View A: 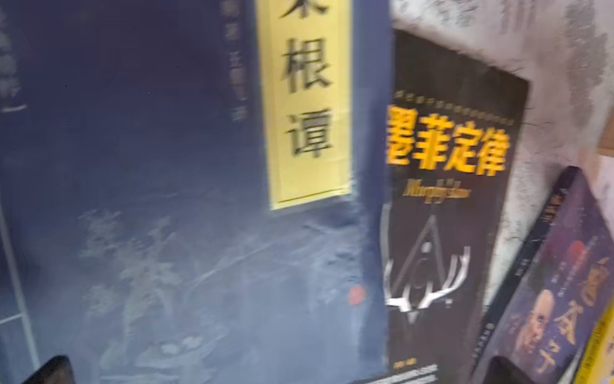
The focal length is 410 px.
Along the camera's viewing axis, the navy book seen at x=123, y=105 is 11 centimetres out.
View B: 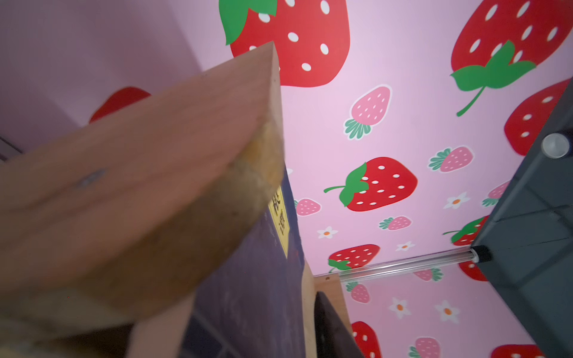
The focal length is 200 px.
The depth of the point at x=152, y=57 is 29 centimetres.
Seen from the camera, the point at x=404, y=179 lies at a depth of 48 centimetres.
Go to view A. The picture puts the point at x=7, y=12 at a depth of 9 centimetres.
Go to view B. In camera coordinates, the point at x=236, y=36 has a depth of 28 centimetres.
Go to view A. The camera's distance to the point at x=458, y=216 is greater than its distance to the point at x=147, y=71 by 14 centimetres.
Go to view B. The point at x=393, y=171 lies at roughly 46 centimetres from the camera.
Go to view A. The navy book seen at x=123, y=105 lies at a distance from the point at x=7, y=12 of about 3 centimetres.
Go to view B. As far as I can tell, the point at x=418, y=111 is 37 centimetres from the camera.
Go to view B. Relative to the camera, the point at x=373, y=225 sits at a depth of 60 centimetres.
